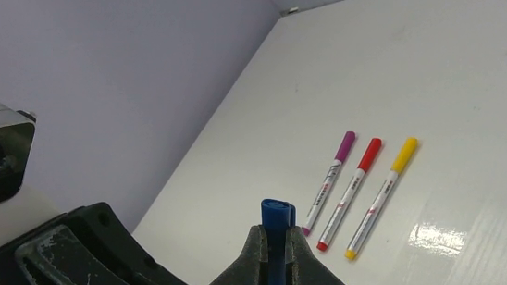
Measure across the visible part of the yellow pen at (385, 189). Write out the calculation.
Actual size ≈ 14.4 cm
Opposite edges: (348, 258), (414, 138)
Apparent size = sqrt((414 - 348)^2 + (258 - 138)^2) = 137 px
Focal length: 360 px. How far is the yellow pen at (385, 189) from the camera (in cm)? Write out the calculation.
Distance = focal length * actual size / apparent size = 360 * 14.4 / 137 = 37.8 cm
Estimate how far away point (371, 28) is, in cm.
56.0
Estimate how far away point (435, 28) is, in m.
0.464
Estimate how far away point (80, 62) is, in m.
0.634
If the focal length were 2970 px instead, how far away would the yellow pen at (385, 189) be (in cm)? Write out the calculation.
Distance = focal length * actual size / apparent size = 2970 * 14.4 / 137 = 312.2 cm
